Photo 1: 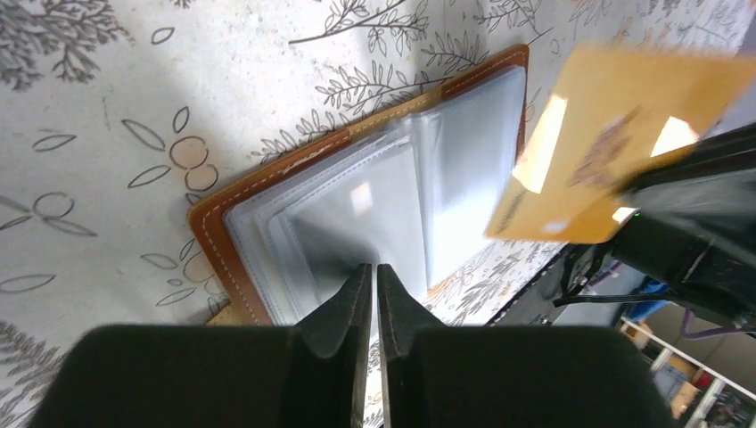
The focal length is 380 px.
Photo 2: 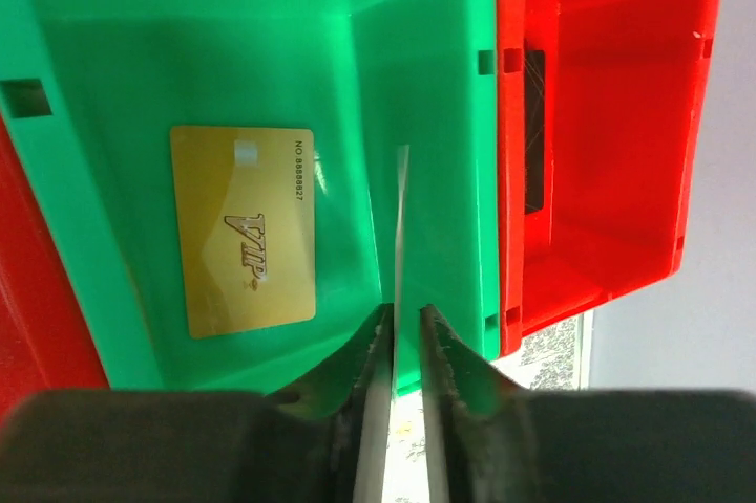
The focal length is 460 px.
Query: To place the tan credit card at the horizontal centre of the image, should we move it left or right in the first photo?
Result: left
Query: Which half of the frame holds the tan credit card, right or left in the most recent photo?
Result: left
